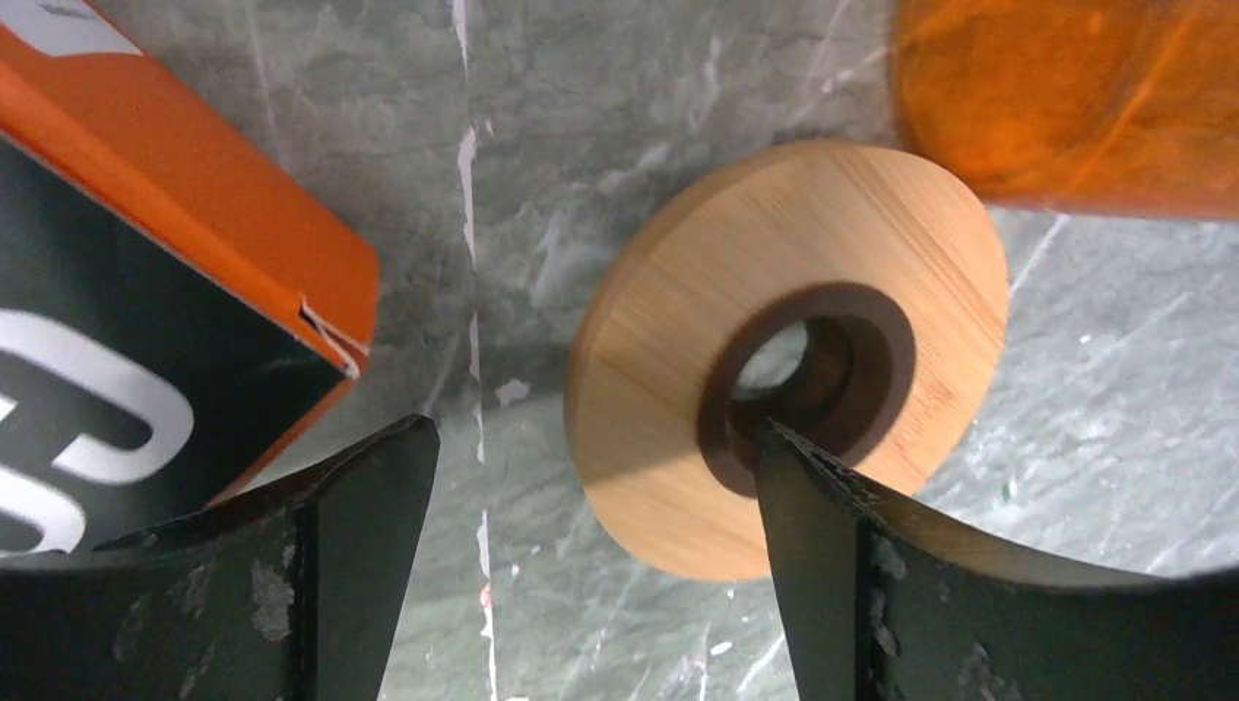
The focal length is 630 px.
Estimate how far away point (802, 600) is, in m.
0.109
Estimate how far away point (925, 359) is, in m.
0.163
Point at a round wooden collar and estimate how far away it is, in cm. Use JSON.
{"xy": [832, 234], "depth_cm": 13.7}
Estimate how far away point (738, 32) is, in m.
0.136
